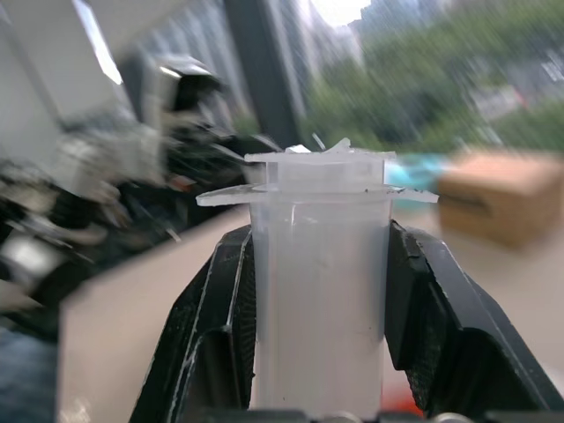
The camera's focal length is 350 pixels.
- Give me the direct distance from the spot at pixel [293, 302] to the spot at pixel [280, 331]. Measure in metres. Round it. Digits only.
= 0.01
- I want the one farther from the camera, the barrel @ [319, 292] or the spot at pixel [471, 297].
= barrel @ [319, 292]
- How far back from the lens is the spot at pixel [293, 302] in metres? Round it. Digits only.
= 0.09
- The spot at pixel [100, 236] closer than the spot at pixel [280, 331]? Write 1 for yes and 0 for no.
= 0
